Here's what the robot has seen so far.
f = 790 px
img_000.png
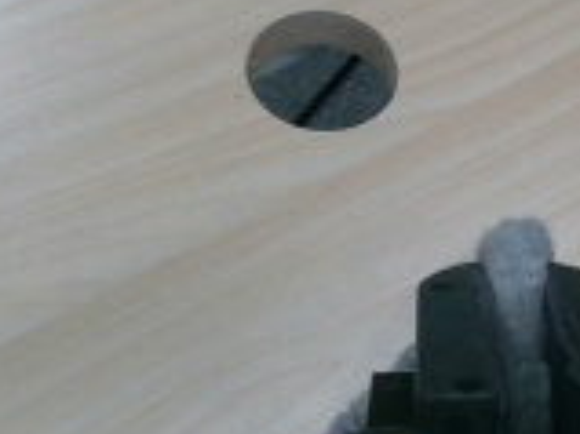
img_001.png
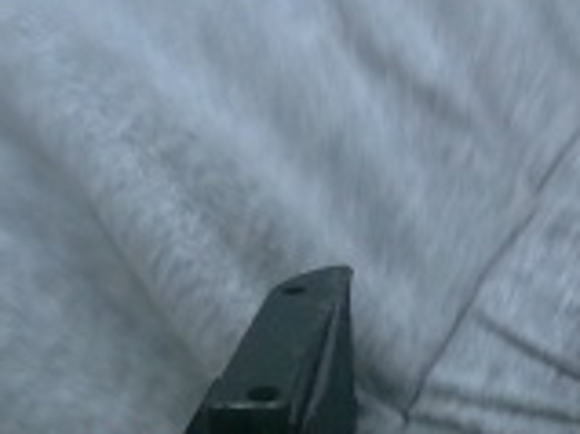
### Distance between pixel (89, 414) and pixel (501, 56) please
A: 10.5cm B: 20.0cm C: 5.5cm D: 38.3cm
A: 10.5cm

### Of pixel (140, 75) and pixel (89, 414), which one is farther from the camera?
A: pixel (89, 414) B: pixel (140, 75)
B: pixel (140, 75)

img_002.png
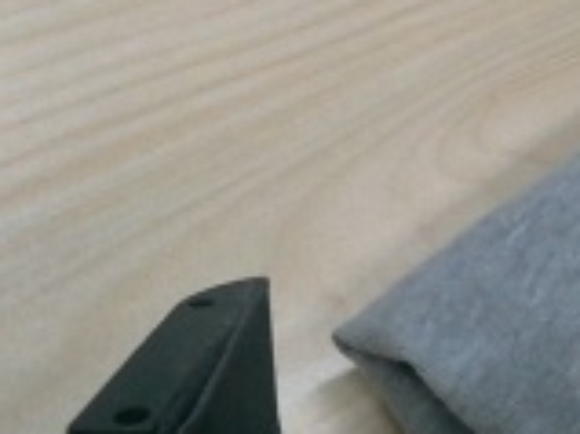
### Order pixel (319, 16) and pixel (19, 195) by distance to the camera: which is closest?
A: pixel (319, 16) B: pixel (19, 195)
B: pixel (19, 195)

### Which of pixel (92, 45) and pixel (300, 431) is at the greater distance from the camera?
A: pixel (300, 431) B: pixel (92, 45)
B: pixel (92, 45)

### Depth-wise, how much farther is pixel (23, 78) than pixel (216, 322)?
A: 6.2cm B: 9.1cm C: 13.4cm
B: 9.1cm

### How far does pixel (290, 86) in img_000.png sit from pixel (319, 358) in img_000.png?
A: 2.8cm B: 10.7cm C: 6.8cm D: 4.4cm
B: 10.7cm

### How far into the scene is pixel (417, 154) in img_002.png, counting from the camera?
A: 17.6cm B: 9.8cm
A: 17.6cm

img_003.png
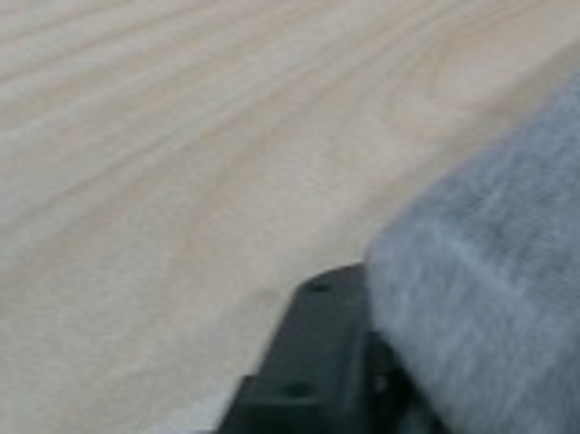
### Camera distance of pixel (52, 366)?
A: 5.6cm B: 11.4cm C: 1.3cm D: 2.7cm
B: 11.4cm

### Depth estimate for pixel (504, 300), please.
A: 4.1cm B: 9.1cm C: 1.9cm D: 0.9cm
B: 9.1cm

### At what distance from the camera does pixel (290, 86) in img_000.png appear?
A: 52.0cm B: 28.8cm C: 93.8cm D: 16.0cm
B: 28.8cm

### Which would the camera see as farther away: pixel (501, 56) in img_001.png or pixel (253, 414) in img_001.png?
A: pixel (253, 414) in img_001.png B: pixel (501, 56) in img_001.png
B: pixel (501, 56) in img_001.png

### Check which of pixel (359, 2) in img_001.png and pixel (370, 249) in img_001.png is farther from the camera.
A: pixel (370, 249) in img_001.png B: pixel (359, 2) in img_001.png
B: pixel (359, 2) in img_001.png

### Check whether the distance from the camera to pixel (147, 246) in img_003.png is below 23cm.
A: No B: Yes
B: Yes

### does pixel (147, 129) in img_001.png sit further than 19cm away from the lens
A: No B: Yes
A: No

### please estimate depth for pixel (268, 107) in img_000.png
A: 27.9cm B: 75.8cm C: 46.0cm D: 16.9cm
A: 27.9cm

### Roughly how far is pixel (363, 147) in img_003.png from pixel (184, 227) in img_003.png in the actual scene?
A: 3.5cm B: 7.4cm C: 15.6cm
A: 3.5cm

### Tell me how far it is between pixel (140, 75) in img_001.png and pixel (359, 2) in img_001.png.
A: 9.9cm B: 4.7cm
B: 4.7cm

